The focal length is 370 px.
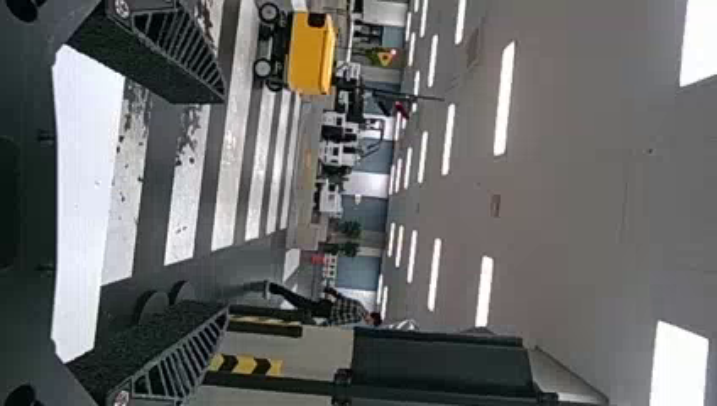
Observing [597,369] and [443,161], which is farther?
[443,161]

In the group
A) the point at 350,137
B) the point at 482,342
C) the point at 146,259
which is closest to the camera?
the point at 482,342

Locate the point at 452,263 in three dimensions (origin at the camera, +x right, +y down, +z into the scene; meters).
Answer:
(1.305, 0.914, 5.445)

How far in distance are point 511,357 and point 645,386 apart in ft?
3.274

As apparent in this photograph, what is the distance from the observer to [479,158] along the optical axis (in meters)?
4.815

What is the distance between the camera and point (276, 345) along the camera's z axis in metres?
2.391

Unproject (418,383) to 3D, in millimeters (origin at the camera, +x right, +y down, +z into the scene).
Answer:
(209, 700, 1409)

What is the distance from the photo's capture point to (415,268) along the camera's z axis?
26.800 ft

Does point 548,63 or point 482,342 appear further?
point 548,63

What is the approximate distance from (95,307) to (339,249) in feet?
44.233

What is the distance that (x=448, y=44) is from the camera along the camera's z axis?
23.608 feet

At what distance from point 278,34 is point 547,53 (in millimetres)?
2547

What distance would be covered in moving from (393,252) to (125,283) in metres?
10.097

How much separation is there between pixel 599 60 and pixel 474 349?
7.507 ft

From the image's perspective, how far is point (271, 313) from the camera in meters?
2.498

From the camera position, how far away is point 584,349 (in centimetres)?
236.3

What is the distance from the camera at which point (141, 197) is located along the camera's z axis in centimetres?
190.7

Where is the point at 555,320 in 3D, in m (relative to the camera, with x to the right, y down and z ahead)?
(1.418, 0.884, 2.707)

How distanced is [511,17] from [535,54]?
3.349 ft

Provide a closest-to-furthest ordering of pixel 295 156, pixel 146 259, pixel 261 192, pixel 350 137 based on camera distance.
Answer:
1. pixel 146 259
2. pixel 261 192
3. pixel 295 156
4. pixel 350 137

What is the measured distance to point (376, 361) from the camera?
1.435 m

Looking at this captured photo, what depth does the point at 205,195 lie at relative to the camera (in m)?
2.734
